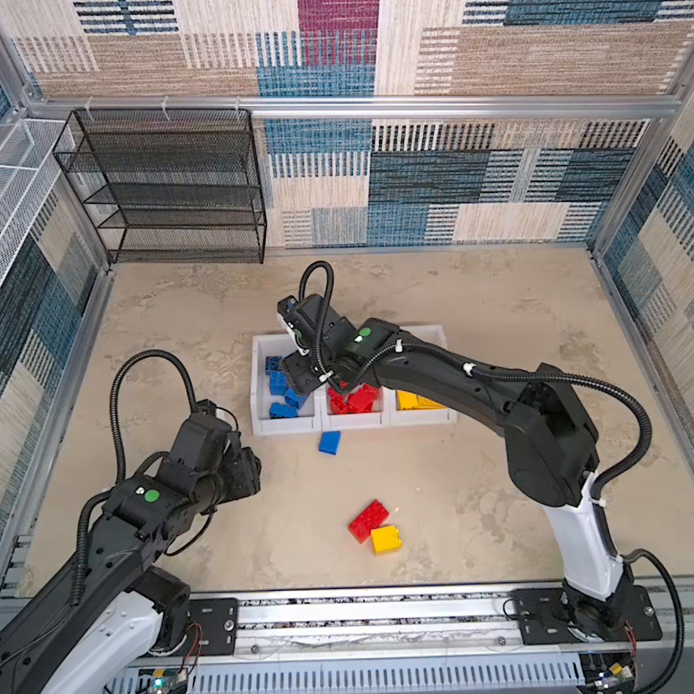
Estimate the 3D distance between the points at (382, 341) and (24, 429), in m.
0.717
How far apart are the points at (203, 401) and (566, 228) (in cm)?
94.1
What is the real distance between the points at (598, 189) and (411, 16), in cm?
59.3
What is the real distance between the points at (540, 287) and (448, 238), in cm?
24.2
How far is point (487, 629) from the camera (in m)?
0.749
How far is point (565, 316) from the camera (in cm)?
111.3
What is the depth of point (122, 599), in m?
0.631
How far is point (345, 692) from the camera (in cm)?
70.9
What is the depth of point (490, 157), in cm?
108.9
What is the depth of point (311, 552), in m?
0.813
